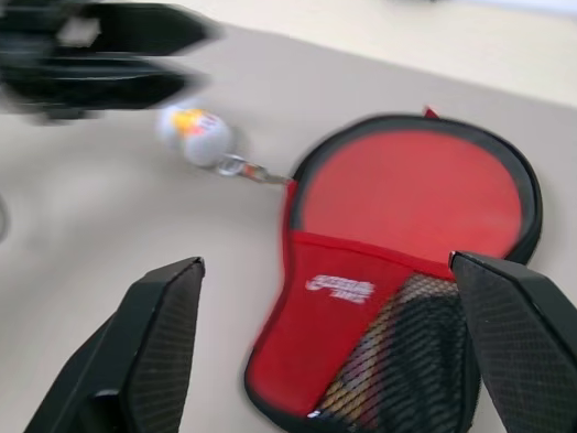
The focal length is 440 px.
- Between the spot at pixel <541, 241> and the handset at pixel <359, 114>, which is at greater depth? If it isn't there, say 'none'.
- none
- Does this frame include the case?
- yes
